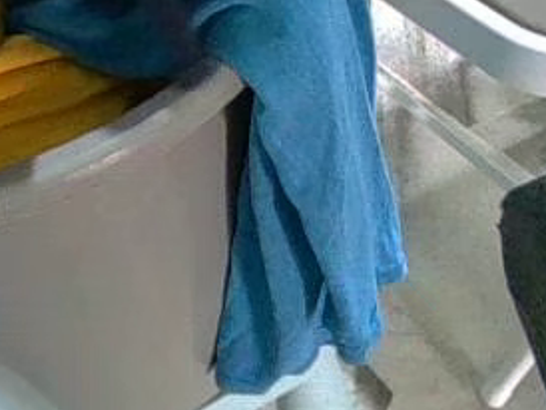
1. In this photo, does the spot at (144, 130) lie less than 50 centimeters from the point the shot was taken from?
Yep
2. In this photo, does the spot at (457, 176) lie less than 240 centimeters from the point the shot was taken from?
Yep
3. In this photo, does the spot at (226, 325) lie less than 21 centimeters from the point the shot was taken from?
Nope
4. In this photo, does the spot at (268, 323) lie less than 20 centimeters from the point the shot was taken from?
Nope
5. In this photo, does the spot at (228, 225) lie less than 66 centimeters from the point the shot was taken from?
Yep
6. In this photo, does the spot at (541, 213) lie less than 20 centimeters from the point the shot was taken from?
Yep
